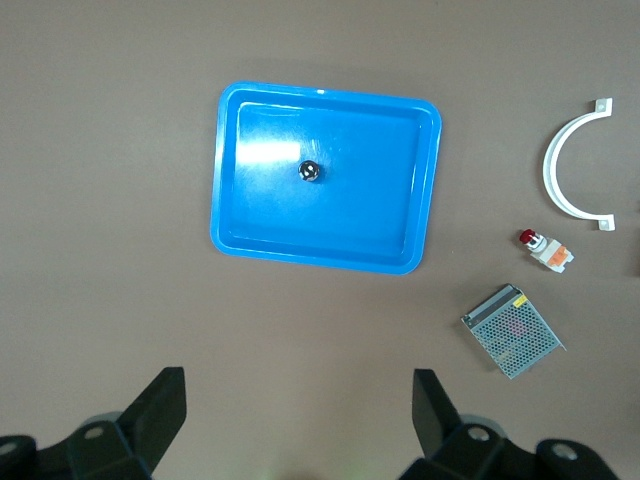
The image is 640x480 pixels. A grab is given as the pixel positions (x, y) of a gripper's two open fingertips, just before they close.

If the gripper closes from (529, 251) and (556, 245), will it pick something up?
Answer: No

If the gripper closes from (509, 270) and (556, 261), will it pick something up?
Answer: No

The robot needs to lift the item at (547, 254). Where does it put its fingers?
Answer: [[529, 263], [553, 233]]

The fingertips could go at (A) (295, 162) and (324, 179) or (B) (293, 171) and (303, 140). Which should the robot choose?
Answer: A

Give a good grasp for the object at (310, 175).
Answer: [[304, 186], [316, 155]]

